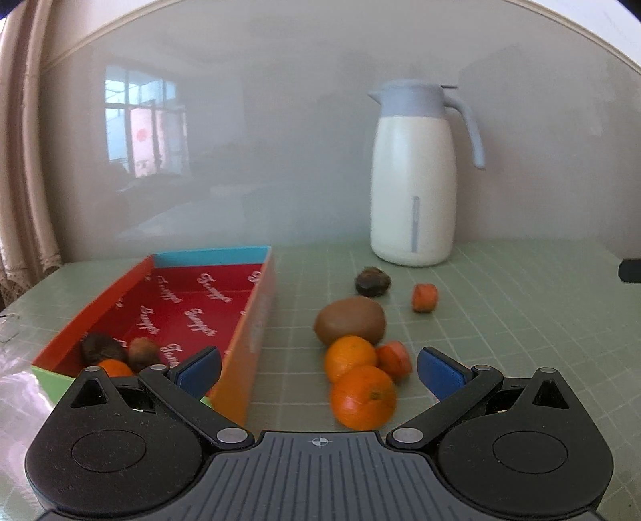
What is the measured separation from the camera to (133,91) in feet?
1.397

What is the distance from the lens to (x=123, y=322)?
0.913 feet

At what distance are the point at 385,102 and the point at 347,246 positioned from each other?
24.7 cm

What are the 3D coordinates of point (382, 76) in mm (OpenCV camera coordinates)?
(106, -342, 419)

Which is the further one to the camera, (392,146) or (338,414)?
(392,146)

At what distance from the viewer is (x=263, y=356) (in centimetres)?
25.7

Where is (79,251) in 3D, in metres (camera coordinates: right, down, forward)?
(-0.592, -0.063, 0.560)

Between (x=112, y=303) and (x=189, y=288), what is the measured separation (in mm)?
117

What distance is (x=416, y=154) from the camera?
14.09 inches

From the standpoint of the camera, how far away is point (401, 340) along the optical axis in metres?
0.268

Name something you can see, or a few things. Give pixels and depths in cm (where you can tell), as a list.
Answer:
- curtain (24, 160)
- shallow red box (200, 301): 34.9 cm
- kiwi (351, 321): 23.8 cm
- dark fruit (373, 281): 34.0 cm
- small brown fruit (142, 351): 21.5 cm

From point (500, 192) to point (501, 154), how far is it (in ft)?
0.249

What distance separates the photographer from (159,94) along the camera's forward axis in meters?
0.432

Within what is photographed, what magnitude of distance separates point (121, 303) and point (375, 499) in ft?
1.085

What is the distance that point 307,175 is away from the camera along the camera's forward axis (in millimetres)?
496

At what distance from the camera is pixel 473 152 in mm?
367

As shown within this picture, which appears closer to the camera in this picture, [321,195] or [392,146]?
[392,146]

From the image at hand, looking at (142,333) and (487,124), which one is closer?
(142,333)
